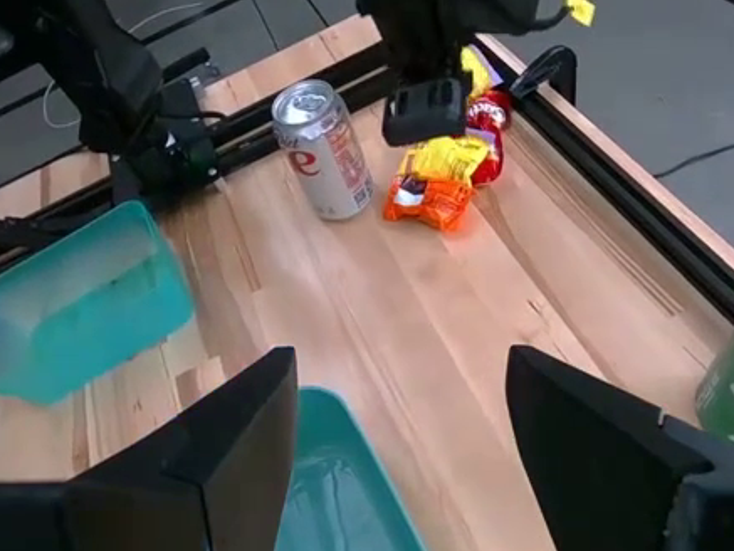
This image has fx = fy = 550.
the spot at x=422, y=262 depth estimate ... 48 centimeters
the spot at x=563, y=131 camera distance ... 52 centimeters
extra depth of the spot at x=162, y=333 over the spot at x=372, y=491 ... 12 centimeters
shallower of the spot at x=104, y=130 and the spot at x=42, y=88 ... The spot at x=104, y=130
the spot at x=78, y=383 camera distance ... 50 centimeters
